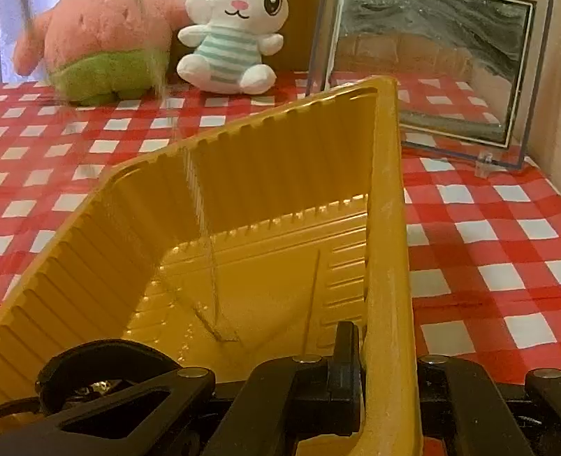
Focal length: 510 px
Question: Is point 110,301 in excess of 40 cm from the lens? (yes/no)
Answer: No.

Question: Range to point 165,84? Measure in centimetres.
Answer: Around 62.3 cm.

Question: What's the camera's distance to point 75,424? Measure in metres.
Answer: Around 0.073 m.

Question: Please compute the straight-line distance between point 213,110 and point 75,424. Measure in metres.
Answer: Around 0.526 m.

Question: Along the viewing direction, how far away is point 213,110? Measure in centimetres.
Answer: Around 57.2 cm.

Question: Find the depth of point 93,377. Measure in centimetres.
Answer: Around 18.4 cm.

